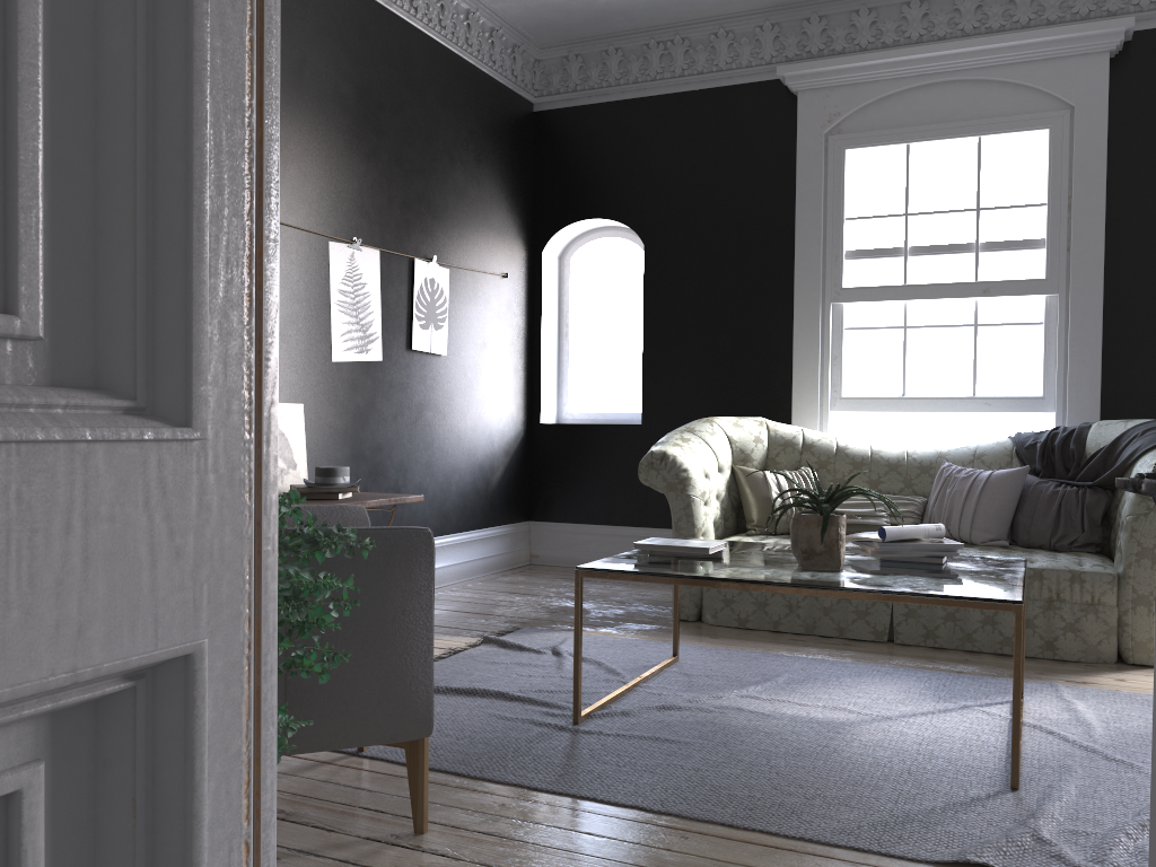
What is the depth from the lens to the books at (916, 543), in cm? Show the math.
Opposite edges: (873, 544), (963, 544)
True size across the line of sight ~ 34.4 cm
Apparent size = 963 - 873 = 90 px
Focal length ~ 1000 px
Distance from the camera = focal length * true size / apparent size = 1000 * 34.4 / 90 = 382.2 cm
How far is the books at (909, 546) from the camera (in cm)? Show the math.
Opposite edges: (860, 545), (963, 544)
True size across the line of sight ~ 39.5 cm
Apparent size = sqrt((963 - 860)**2 + (545 - 544)**2) = 103 px
Distance from the camera = focal length * true size / apparent size = 1000 * 39.5 / 103 = 383.5 cm
